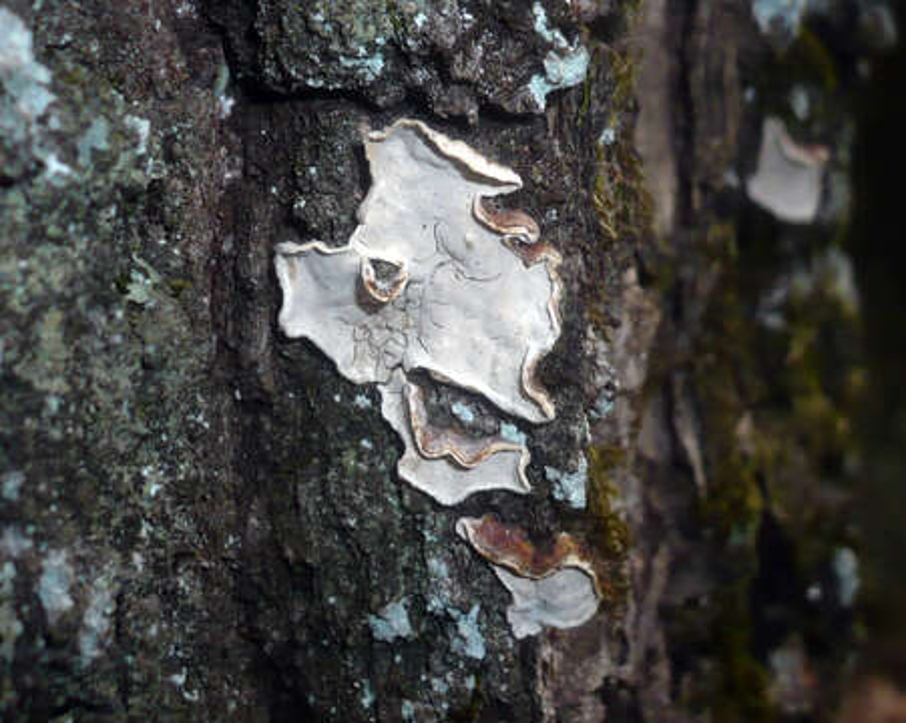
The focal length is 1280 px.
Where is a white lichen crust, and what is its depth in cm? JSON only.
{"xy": [432, 300], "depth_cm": 21.4}
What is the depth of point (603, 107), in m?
0.22
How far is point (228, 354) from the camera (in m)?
0.22
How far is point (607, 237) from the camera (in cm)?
22.6
